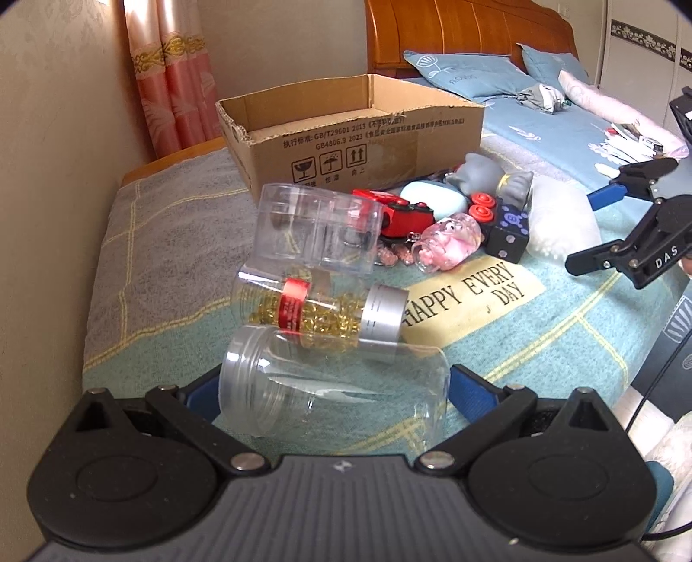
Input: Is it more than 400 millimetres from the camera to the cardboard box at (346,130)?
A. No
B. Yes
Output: A.
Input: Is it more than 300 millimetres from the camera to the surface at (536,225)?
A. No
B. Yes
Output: A.
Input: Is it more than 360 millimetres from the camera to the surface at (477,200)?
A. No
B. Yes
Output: A.
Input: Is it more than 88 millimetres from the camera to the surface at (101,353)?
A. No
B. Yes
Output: B.
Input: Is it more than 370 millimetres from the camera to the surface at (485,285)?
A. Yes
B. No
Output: B.
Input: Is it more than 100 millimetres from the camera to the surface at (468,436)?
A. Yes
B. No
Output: B.
